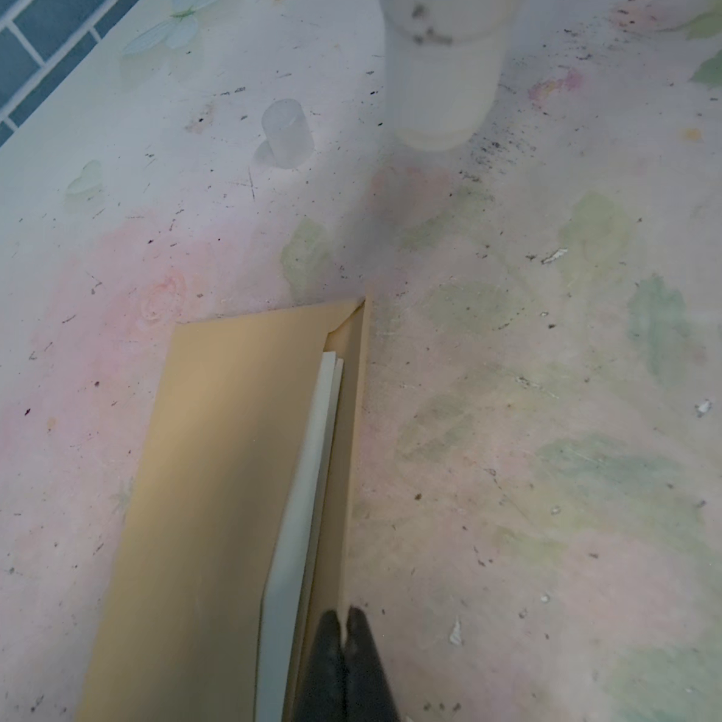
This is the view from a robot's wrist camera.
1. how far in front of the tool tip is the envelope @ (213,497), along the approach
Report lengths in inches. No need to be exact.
3 inches
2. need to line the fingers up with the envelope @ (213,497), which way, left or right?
Left
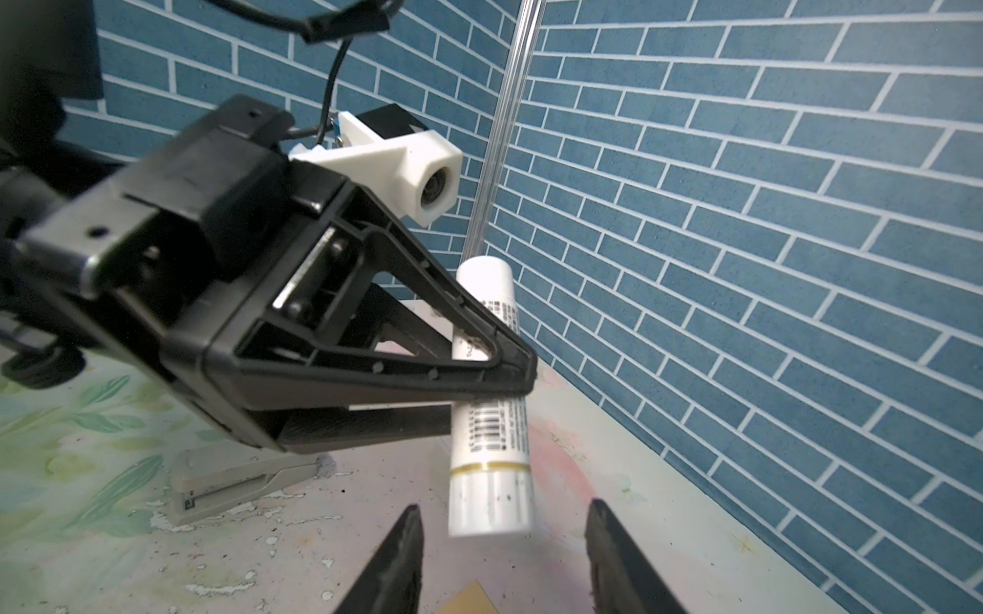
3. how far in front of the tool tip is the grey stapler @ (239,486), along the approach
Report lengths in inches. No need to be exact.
6 inches
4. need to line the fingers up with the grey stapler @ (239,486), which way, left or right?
Left
